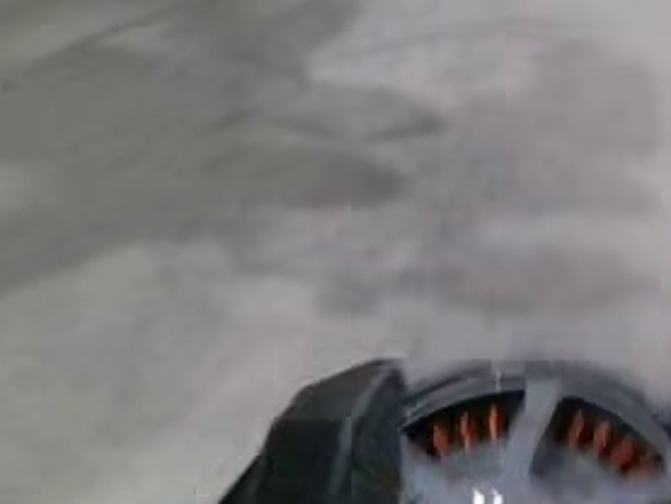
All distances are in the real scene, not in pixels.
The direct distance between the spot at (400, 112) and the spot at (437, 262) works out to 3 inches.
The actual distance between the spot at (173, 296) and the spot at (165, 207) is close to 2 inches.
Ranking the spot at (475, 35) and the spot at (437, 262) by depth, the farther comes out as the spot at (475, 35).
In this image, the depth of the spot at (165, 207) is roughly 13 inches.
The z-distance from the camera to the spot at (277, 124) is 13 inches.
